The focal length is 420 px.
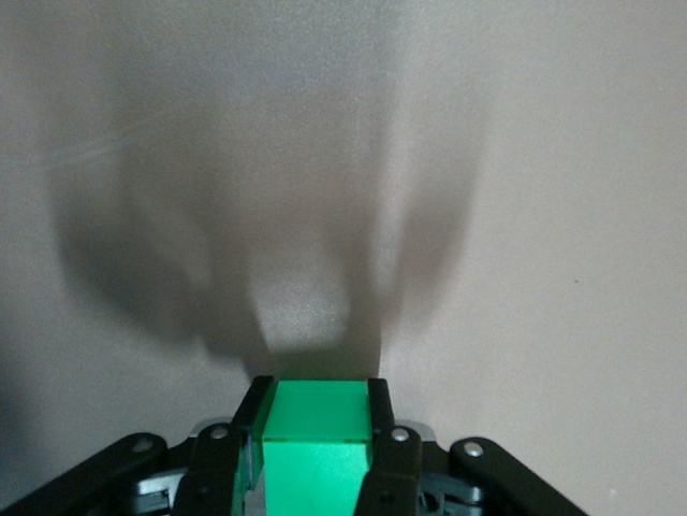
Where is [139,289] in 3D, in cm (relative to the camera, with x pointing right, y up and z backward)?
(-7.4, -1.0, -14.7)

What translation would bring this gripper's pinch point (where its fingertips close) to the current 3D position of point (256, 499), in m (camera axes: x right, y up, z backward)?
(-0.029, -0.040, -0.014)

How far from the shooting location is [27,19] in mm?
118

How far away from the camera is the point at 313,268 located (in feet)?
0.490

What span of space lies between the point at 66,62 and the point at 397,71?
0.324ft

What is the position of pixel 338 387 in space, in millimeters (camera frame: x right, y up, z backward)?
(-3, -46, -154)

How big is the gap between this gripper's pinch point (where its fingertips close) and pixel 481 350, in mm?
70

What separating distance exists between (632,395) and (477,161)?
12.8 centimetres

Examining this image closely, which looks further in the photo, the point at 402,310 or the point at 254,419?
the point at 402,310

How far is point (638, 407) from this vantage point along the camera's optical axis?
0.596 ft

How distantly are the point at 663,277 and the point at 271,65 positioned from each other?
0.539 feet

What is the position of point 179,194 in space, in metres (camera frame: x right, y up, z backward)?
(-0.054, 0.022, -0.135)

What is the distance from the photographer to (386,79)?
0.420ft

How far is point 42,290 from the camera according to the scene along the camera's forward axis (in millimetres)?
143

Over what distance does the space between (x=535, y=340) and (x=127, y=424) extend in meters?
0.167

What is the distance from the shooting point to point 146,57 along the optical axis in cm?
12.3

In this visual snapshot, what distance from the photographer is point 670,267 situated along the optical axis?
159 mm

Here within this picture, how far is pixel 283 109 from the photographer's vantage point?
12.9 centimetres

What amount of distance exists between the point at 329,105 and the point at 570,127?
80 millimetres

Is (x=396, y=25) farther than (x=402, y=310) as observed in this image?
No

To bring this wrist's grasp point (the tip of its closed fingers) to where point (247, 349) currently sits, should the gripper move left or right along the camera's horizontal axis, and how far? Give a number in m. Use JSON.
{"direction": "left", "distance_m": 0.028}

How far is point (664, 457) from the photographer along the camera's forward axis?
193 millimetres

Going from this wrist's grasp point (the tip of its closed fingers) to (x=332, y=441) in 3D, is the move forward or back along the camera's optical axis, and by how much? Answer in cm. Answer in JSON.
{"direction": "back", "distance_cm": 3.8}

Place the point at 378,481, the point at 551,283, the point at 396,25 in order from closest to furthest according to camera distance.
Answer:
1. the point at 378,481
2. the point at 396,25
3. the point at 551,283

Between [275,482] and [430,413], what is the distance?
0.076 m

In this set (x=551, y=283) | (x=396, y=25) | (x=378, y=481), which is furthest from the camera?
(x=551, y=283)

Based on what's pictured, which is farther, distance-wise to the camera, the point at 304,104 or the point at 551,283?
the point at 551,283
